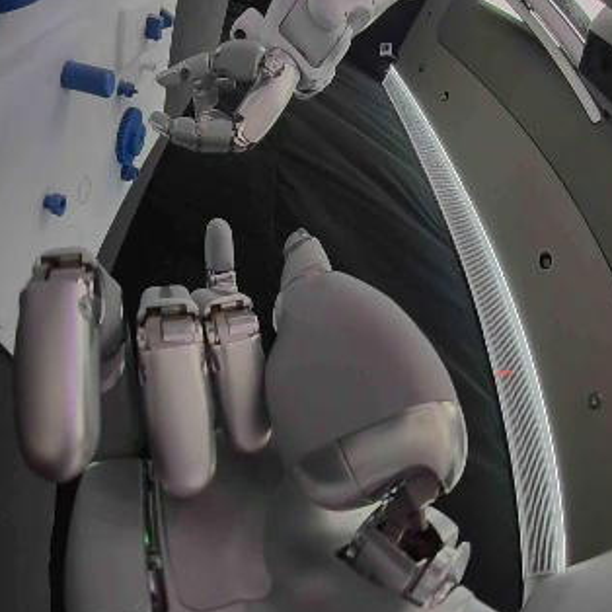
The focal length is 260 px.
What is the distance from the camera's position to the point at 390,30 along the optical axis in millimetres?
2243

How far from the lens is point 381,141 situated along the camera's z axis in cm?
169.2

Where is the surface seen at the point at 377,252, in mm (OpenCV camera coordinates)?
(301, -176, 1072)

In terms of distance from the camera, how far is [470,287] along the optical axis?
1.422m

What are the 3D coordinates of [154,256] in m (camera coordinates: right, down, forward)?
(-0.359, -0.087, 0.554)

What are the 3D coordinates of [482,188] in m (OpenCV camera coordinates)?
(1.209, -0.597, 1.478)

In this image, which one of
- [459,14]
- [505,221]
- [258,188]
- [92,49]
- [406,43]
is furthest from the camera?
[406,43]

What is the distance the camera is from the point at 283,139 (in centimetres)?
108.7

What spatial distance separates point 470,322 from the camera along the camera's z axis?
1252mm

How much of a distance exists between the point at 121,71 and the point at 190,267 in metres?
0.446

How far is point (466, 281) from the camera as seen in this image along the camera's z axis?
1424mm

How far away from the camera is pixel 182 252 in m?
0.606

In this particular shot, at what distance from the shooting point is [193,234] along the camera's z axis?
64.6 centimetres

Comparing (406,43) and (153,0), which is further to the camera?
(406,43)

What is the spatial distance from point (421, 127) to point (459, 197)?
797mm

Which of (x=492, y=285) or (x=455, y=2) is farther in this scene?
(x=455, y=2)

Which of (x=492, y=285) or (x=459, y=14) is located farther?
(x=459, y=14)

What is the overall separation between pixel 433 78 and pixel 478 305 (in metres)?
1.798

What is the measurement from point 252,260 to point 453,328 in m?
0.957

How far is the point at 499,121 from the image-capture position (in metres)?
1.321

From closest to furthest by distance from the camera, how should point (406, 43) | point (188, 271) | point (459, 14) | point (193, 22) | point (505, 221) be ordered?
point (193, 22) < point (188, 271) < point (505, 221) < point (459, 14) < point (406, 43)

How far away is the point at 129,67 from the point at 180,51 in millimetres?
228

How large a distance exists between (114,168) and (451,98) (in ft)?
8.028
